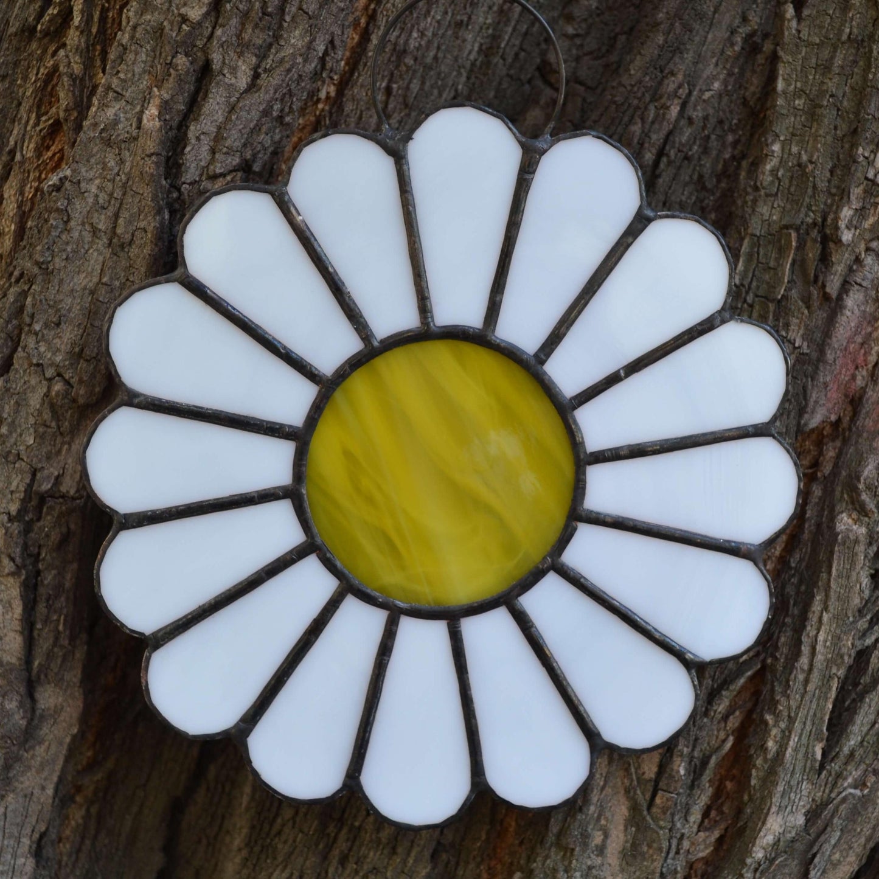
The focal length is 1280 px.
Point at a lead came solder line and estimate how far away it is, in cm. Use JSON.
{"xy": [511, 234], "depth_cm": 28.0}
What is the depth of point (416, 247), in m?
0.278
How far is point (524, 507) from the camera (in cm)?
28.4
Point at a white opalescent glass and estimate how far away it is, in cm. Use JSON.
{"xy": [462, 205], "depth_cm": 28.0}
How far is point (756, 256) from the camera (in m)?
0.320
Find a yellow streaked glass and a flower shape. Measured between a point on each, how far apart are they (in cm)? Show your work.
Yellow streaked glass: pixel (440, 474), depth ≈ 28.3 cm
Flower shape: pixel (438, 468), depth ≈ 28.3 cm
Difference across the image ≈ 0.1 cm
Depth difference = 28.3 - 28.3 = 0.0 cm
Distance = √(difference across the image² + depth difference²) = √(0.1² + 0.0²) = 0.1 cm
